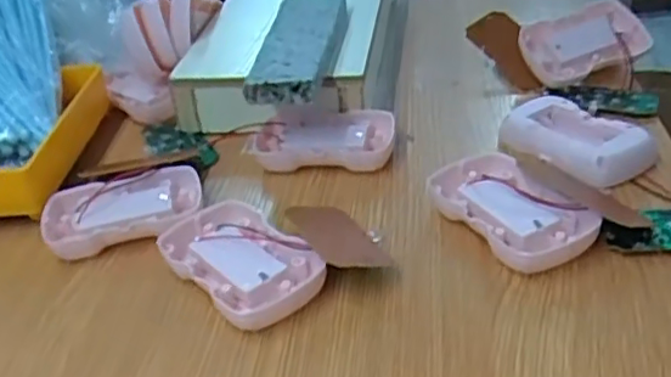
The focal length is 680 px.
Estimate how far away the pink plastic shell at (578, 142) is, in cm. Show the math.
Edge pixels: (507, 115), (650, 167)
True span ≈ 9.2 cm
Span in the image = √((650 − 507)² + (167 − 115)²) = 152 px
Depth = focal length × true span / span in the image = 680 × 9.2 / 152 = 41.2 cm
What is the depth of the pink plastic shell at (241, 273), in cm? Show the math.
Edge pixels: (192, 215), (297, 310)
True span ≈ 7.2 cm
Span in the image = √((297 − 192)² + (310 − 215)²) = 142 px
Depth = focal length × true span / span in the image = 680 × 7.2 / 142 = 34.5 cm
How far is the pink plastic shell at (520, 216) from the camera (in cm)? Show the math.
Edge pixels: (443, 166), (579, 255)
True span ≈ 8.6 cm
Span in the image = √((579 − 443)² + (255 − 166)²) = 163 px
Depth = focal length × true span / span in the image = 680 × 8.6 / 163 = 35.9 cm
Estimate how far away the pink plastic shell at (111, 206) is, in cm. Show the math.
Edge pixels: (41, 233), (201, 189)
True span ≈ 9.7 cm
Span in the image = √((201 − 41)² + (233 − 189)²) = 166 px
Depth = focal length × true span / span in the image = 680 × 9.7 / 166 = 39.7 cm
